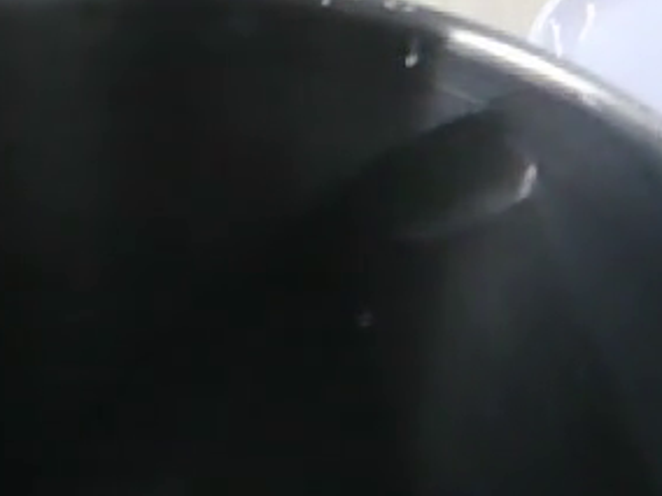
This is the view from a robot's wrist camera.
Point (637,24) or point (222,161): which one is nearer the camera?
Point (222,161)
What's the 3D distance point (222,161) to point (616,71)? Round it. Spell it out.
Thirty-two centimetres
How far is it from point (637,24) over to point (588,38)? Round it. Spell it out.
Two centimetres
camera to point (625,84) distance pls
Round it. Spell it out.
Forty-one centimetres
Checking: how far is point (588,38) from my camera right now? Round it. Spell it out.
Forty-four centimetres
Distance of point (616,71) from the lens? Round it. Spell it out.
Forty-two centimetres
